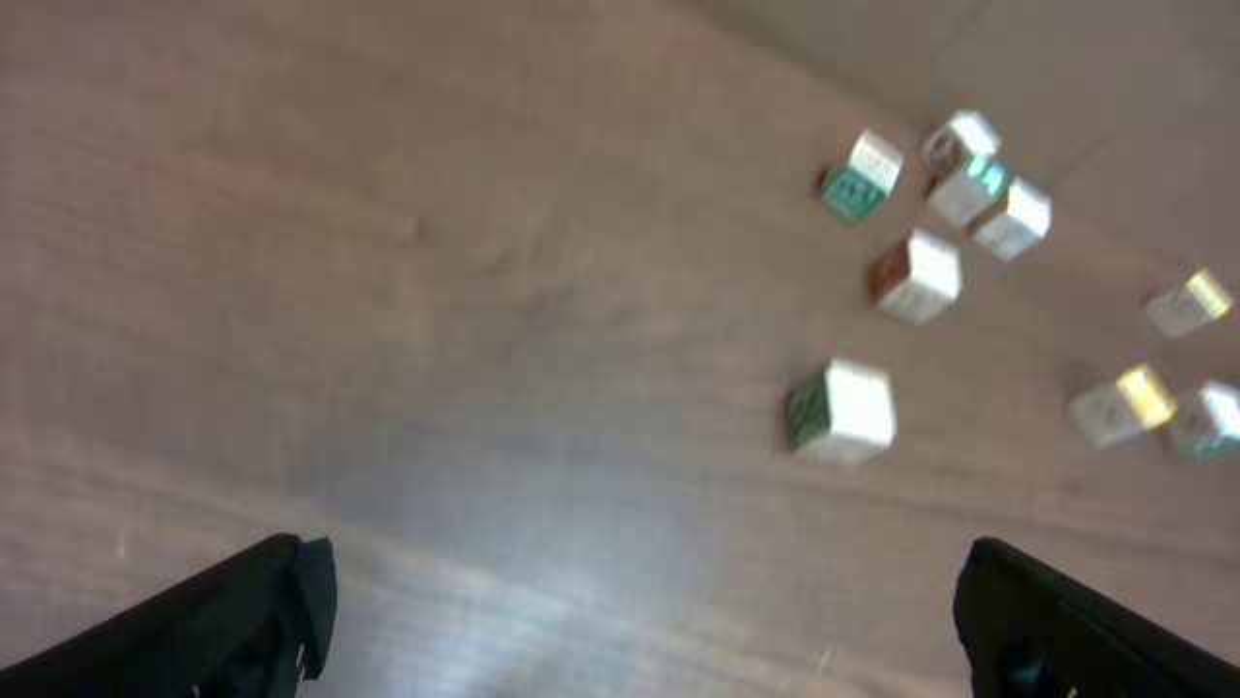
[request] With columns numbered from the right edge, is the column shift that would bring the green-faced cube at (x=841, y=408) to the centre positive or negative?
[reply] positive
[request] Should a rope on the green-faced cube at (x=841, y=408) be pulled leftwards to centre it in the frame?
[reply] yes
